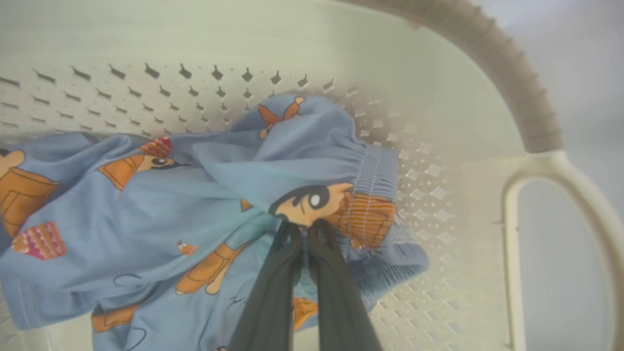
extra depth of the point at (451, 212) over the point at (69, 37): 0.05 metres
3D dist the point at (443, 263) to the point at (69, 37): 0.20 metres
closer: the point at (443, 263) or the point at (102, 42): the point at (102, 42)
measured depth of the point at (79, 43): 0.09 metres
depth to the point at (511, 278): 0.11 metres
the point at (57, 73) z-depth: 0.09 metres
straight-line distance the point at (57, 73) to the point at (102, 42): 0.03 metres
